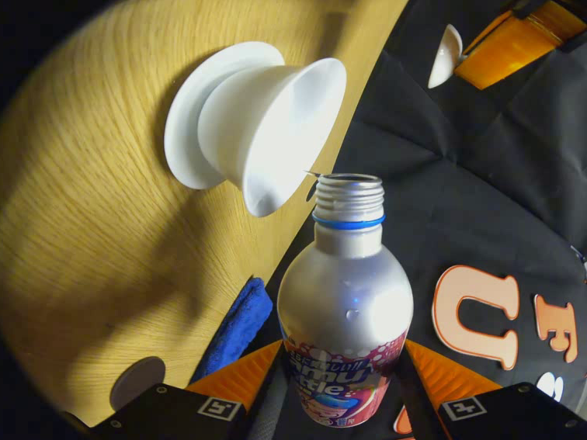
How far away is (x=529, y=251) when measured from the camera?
47.7 centimetres

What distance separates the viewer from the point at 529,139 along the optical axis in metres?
0.420

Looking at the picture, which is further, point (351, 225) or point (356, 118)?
point (356, 118)

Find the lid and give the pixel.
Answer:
(446, 54)

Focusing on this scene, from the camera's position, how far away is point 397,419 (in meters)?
0.279

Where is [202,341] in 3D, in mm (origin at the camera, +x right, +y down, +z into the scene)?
(-104, 142, 223)

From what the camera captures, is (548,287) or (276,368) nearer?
(276,368)

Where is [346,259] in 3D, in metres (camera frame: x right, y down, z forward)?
(0.019, 0.016, 0.086)

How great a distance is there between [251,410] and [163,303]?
0.103 metres

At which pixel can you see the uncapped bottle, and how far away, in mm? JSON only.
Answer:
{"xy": [346, 291], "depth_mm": 80}

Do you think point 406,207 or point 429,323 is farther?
point 406,207

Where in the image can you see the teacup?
(276, 132)

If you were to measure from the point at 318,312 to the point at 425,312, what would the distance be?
1.488 feet

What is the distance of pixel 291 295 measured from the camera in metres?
0.092

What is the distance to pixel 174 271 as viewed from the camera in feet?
0.469

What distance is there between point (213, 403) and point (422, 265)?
52.4 centimetres

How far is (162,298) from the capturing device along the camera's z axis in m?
0.137

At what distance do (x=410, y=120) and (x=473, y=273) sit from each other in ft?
1.664

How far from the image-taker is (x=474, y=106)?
465 millimetres

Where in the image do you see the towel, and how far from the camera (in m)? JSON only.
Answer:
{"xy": [237, 326], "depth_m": 0.271}

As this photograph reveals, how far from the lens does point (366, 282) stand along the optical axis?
81mm

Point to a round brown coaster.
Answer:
(136, 380)
